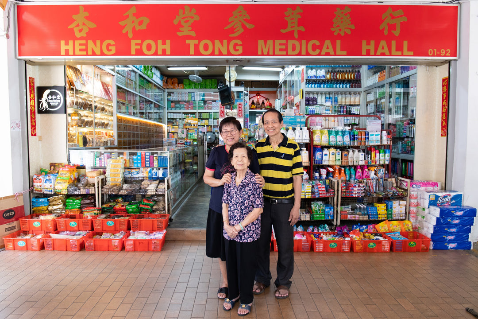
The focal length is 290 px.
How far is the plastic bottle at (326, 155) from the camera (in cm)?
476.2
